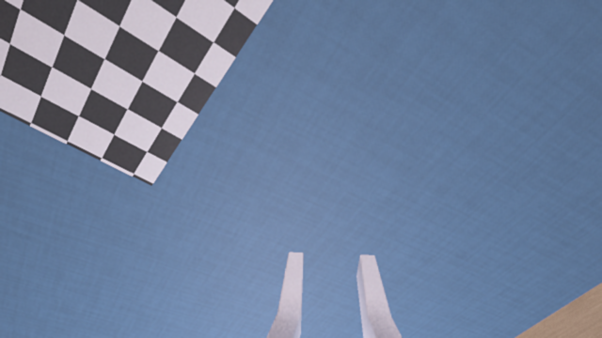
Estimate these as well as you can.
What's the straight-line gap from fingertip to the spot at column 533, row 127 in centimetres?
Looks like 18.1 cm.
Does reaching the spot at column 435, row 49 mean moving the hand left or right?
The spot at column 435, row 49? right.
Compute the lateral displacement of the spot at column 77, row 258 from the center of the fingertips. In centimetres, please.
19.4 cm to the left, more or less.
